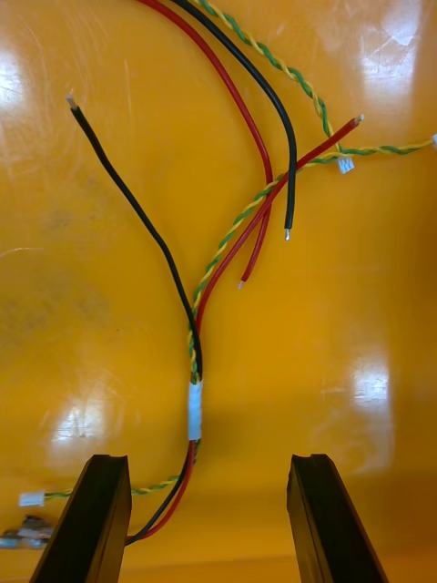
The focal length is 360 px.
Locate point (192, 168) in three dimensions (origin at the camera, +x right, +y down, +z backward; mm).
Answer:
(-5, -36, -106)

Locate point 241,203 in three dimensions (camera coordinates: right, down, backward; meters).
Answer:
(0.010, -0.027, -0.111)

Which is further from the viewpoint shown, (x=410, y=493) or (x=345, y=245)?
(x=410, y=493)

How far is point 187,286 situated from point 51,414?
2.81 inches

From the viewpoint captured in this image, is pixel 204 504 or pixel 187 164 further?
pixel 204 504

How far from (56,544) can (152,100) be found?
4.33 inches

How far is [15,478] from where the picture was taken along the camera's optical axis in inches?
5.57

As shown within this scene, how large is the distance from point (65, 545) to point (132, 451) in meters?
0.067

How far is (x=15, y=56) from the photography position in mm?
95

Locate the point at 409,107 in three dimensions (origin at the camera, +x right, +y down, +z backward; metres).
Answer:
(0.058, -0.053, -0.103)

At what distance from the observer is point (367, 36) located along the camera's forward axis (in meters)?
0.097

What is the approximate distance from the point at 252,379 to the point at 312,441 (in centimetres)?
3.9

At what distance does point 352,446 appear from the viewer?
144mm

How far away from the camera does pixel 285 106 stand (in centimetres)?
10.2

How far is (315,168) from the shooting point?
108 mm

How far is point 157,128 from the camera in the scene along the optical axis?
0.102 meters

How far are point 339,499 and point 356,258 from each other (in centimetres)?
7.1

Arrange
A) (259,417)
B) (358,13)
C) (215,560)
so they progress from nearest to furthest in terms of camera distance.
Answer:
(358,13) → (259,417) → (215,560)

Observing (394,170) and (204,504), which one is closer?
(394,170)

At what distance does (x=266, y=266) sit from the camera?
11.8 cm

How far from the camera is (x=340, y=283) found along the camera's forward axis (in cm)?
12.1

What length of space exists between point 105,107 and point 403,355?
0.129 meters

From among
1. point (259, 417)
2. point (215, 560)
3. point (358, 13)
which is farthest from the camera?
point (215, 560)
